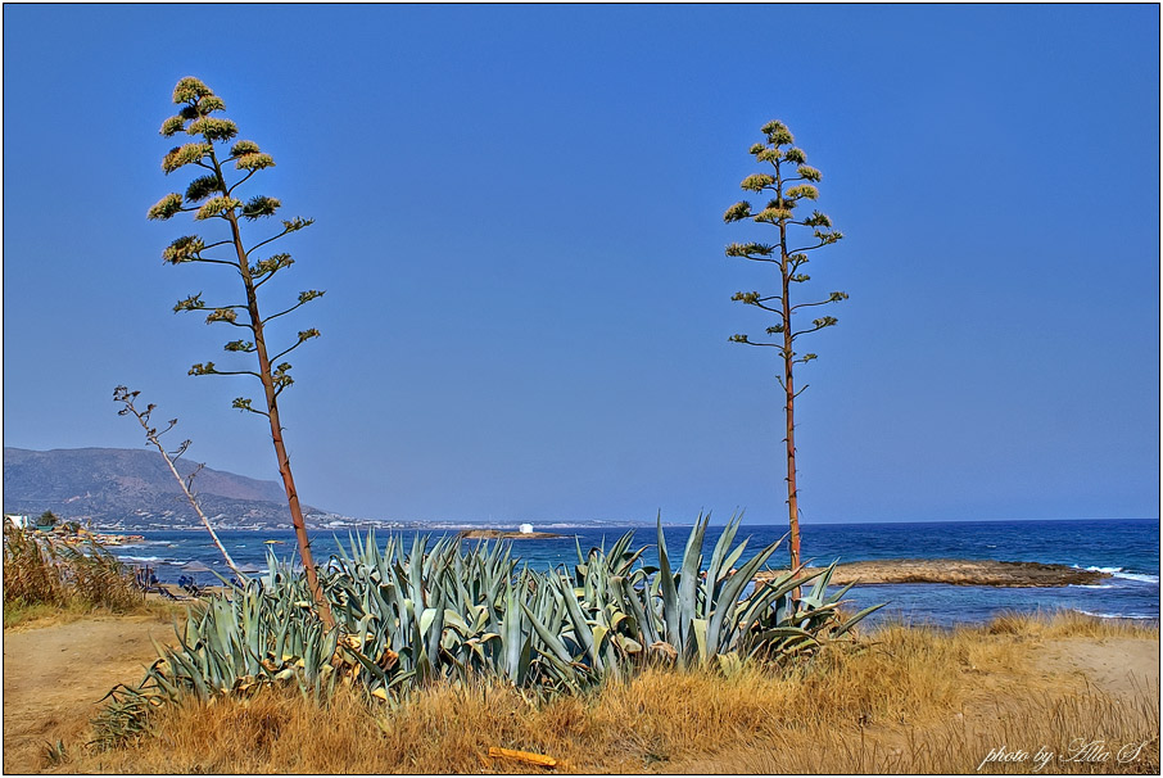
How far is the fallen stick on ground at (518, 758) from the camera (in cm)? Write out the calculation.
Edges: (487, 751), (558, 763)
True size ≈ 40.3 cm
Size in pixels = √((558 - 487)² + (763 - 751)²) = 72 px
Focal length ≈ 950 px
Distance from the camera = focal length × true size / size in pixels = 950 × 40.3 / 72 = 531.7 cm
